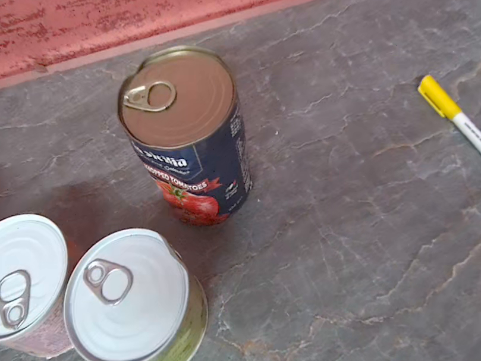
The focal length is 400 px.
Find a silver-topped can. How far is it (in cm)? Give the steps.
Location: (10, 277)
Endpoints: (8, 217), (12, 348)
Apparent size = sqrt((12 - 8)**2 + (348 - 217)**2) = 131 px
Physical size ~ 7.8 cm
Distance = focal length * physical size / apparent size = 400 * 7.8 / 131 = 23.8 cm
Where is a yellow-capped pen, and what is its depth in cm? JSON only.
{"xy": [430, 89], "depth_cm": 33.6}
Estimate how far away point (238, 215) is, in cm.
31.6
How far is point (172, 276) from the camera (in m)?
0.237
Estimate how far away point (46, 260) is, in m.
0.254
